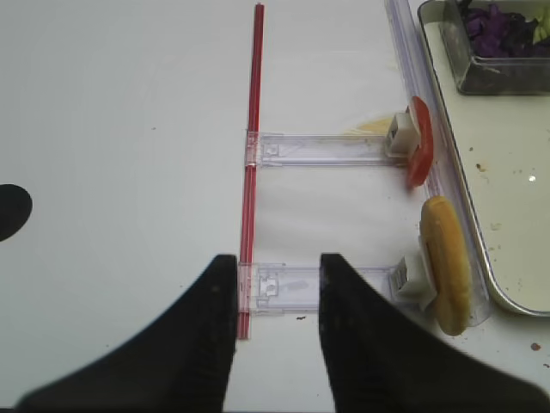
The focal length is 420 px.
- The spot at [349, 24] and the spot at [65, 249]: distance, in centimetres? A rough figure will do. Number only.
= 39
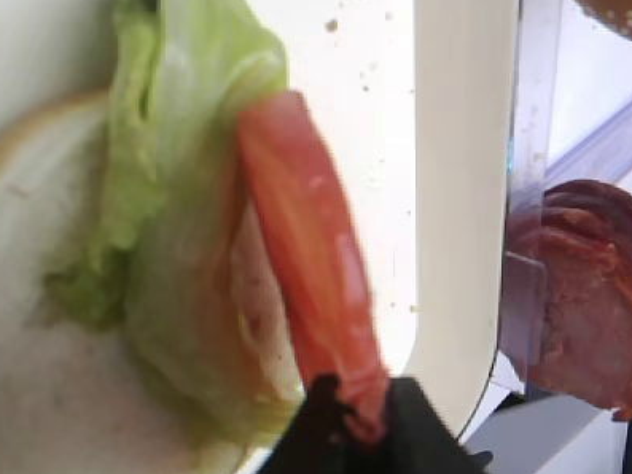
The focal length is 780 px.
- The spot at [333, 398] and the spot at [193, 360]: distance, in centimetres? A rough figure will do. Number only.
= 4
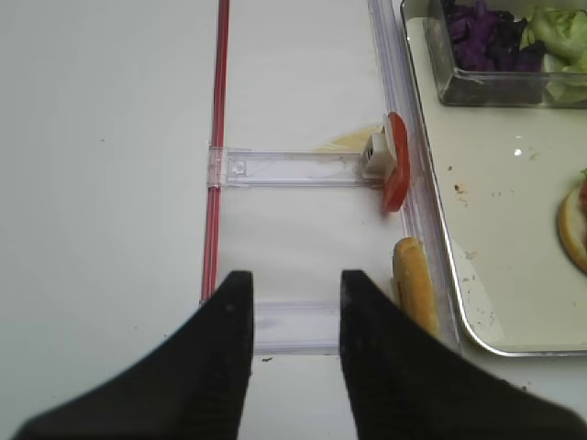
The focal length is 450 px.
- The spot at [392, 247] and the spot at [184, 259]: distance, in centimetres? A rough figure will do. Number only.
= 17
